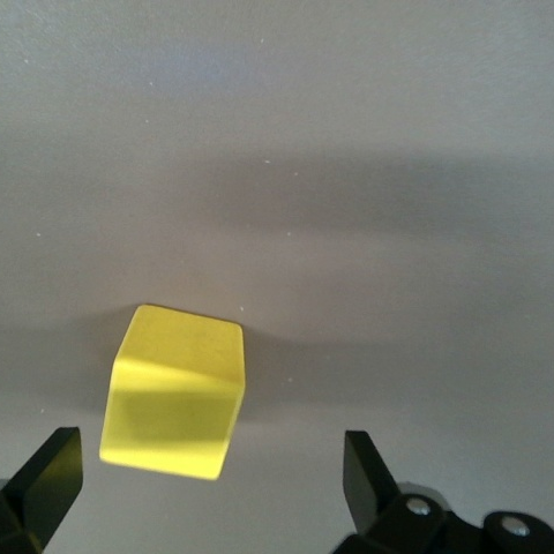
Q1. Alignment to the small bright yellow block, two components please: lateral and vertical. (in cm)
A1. left by 1.4 centimeters, up by 2.3 centimeters

